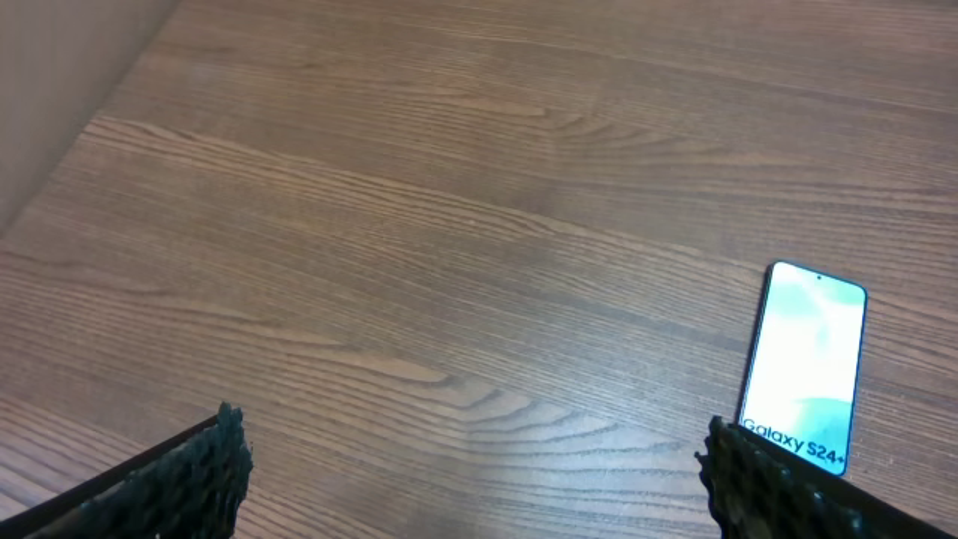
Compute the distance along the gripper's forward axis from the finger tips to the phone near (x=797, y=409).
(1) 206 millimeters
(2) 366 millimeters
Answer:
(1)
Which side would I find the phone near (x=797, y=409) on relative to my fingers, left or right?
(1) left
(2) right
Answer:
(2)
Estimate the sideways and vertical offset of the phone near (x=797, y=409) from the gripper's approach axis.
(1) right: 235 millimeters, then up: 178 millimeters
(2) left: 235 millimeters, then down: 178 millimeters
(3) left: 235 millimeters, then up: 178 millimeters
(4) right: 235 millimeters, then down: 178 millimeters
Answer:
(4)
